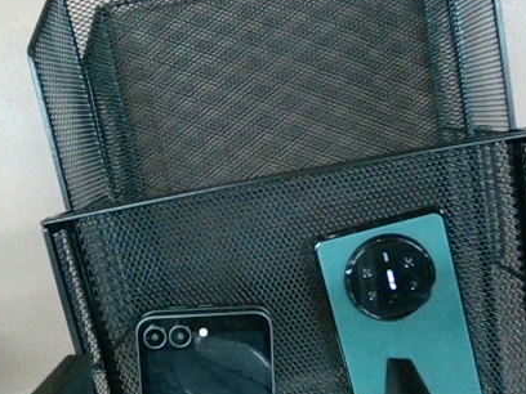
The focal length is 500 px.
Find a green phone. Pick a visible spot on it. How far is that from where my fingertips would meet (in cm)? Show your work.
Where the fingertips would meet: at (243, 370), depth ~ 16.4 cm
Green phone: at (408, 303), depth ~ 25.8 cm
Ahead = object depth - fingertip depth = 25.8 - 16.4 = 9.4 cm
Right of the fingertips ~ 7.9 cm
Down from the fingertips ~ 0.0 cm
Total distance = sqrt(ahead**2 + right**2 + down**2) = sqrt(9.4**2 + 7.9**2 + 0.0**2) = 12.3 cm
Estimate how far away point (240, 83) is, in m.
0.378
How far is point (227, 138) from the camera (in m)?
0.384
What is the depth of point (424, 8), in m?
0.372
